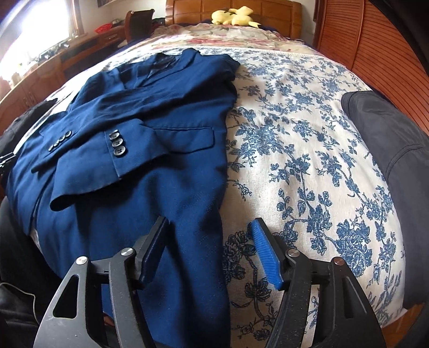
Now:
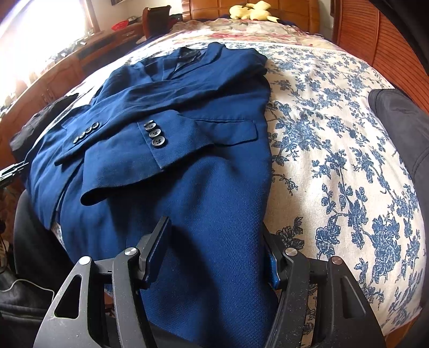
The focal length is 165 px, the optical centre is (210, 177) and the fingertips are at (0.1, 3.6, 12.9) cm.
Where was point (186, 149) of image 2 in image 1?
[142, 158]
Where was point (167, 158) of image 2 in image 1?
[125, 167]
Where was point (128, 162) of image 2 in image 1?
[91, 170]
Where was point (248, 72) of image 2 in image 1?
[215, 79]
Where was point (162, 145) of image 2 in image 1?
[122, 154]
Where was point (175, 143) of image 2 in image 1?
[134, 153]
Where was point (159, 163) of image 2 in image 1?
[118, 172]
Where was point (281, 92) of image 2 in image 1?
[248, 98]
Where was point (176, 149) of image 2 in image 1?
[133, 158]
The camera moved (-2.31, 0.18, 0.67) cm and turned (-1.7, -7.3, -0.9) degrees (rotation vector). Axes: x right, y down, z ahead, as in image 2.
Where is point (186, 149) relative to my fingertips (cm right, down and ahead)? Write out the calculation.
Match in image 1: (142, 158)
Lens distortion: too large to triangulate
Depth ≈ 14.5 cm
Right of the camera = (x - centre x) × depth / focal length = (186 - 210) × 14.5 / 165 = -2.1 cm
Down from the camera = (y - centre y) × depth / focal length = (149 - 177) × 14.5 / 165 = -2.5 cm
From the fingertips = (right, down, depth) - fingertips = (-2.1, -2.5, 14.5) - (0.1, 3.6, 12.9) = (-2.2, -6.1, 1.6) cm
Between the fingers? no
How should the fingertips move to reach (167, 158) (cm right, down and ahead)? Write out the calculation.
Match in image 1: (125, 167)
Lens distortion: too large to triangulate
Depth ≈ 14.2 cm
Right of the camera = (x - centre x) × depth / focal length = (167 - 210) × 14.2 / 165 = -3.7 cm
Down from the camera = (y - centre y) × depth / focal length = (158 - 177) × 14.2 / 165 = -1.6 cm
From the fingertips = (right, down, depth) - fingertips = (-3.7, -1.6, 14.2) - (0.1, 3.6, 12.9) = (-3.8, -5.2, 1.3) cm
Between the fingers? no
